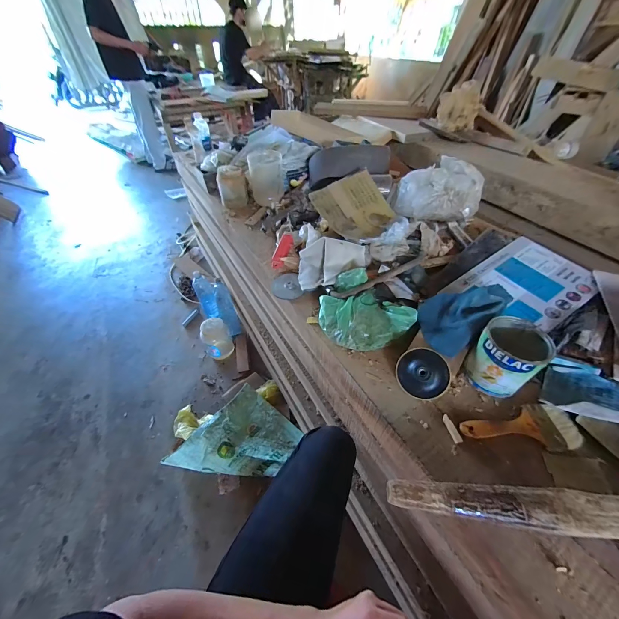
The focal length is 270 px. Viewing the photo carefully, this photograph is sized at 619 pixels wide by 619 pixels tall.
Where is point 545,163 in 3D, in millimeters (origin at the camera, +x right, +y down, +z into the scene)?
(921, -568, 1038)

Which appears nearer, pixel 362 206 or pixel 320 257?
pixel 320 257

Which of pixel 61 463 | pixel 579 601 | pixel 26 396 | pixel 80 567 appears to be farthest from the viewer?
pixel 26 396

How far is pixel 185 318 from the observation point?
58.46 inches

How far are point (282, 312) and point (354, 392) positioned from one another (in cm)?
33.1

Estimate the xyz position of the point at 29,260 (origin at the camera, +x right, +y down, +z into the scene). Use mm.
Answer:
(-2128, -377, 2077)

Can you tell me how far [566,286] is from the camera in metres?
0.58

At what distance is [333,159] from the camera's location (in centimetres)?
91.9

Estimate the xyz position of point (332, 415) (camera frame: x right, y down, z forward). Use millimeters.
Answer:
(62, 283, 719)

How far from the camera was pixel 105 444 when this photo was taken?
105.0cm

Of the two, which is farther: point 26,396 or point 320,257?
point 26,396

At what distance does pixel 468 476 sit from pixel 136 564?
3.261 ft

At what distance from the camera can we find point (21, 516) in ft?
3.01

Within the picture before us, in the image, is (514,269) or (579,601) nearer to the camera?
(579,601)

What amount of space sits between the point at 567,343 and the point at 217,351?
1195mm

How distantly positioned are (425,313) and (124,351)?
1.47 m

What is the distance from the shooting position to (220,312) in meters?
1.38

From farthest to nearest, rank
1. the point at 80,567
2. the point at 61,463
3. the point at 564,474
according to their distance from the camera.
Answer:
the point at 61,463 → the point at 80,567 → the point at 564,474

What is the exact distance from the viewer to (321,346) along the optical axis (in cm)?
60.9

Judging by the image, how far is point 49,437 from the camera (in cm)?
108.8

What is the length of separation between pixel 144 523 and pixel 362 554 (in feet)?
2.33

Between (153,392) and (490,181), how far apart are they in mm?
1658

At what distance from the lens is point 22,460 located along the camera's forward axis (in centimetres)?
102.7
